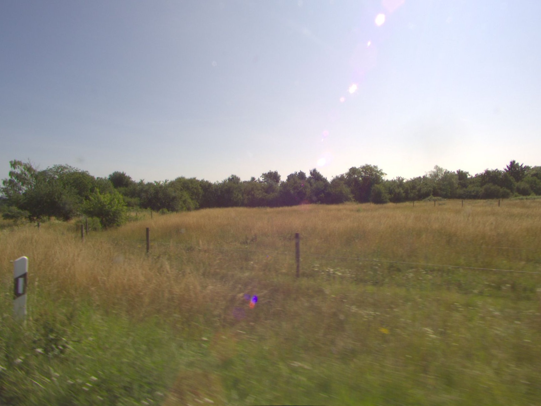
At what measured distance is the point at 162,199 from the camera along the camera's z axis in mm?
60909

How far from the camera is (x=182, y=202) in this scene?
7070 centimetres

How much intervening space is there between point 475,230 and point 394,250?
562cm

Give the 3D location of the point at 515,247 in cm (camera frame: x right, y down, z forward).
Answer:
(856, 149, 1117)

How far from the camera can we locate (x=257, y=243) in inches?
698

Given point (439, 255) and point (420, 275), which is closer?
point (420, 275)

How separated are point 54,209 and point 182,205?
28610 millimetres

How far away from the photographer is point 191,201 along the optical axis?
77728 millimetres

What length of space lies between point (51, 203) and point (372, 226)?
4234cm

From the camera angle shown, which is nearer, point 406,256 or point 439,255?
point 406,256

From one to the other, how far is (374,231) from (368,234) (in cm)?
46

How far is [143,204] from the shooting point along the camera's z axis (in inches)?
2404

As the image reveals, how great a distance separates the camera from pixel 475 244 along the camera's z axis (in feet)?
41.3

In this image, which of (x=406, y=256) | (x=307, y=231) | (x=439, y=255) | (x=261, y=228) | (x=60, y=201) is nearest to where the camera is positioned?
(x=406, y=256)

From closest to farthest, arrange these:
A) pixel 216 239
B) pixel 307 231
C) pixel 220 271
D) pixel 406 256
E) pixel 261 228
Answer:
1. pixel 220 271
2. pixel 406 256
3. pixel 216 239
4. pixel 307 231
5. pixel 261 228

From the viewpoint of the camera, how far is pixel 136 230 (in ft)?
81.6

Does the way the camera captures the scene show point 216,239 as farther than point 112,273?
Yes

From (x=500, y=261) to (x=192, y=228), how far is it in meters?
19.0

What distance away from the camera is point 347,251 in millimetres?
13258

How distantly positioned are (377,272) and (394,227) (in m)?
8.39

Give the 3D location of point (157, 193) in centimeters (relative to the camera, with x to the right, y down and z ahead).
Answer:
(-2102, -175, 6318)

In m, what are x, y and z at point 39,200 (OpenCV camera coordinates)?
(-29.56, -0.25, 43.91)

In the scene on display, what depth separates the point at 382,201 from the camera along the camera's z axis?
75.8 meters
